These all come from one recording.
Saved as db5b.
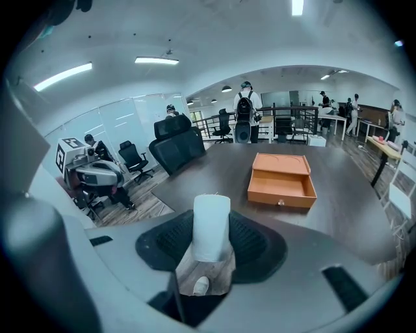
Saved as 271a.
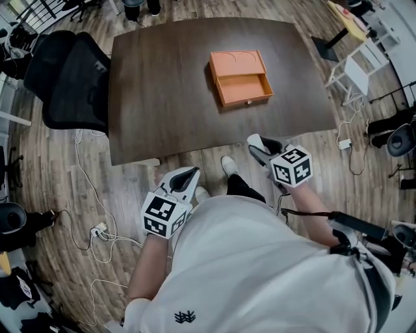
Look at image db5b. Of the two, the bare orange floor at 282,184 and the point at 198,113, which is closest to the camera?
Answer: bare orange floor at 282,184
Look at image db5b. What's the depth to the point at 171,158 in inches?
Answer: 32.7
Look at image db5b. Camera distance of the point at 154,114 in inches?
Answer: 117.9
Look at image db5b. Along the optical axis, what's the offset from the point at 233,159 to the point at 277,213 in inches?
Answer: -15.7
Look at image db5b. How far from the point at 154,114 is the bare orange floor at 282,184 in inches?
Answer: 154.0
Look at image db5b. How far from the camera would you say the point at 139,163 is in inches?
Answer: 95.5
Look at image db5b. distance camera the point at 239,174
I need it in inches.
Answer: 20.7
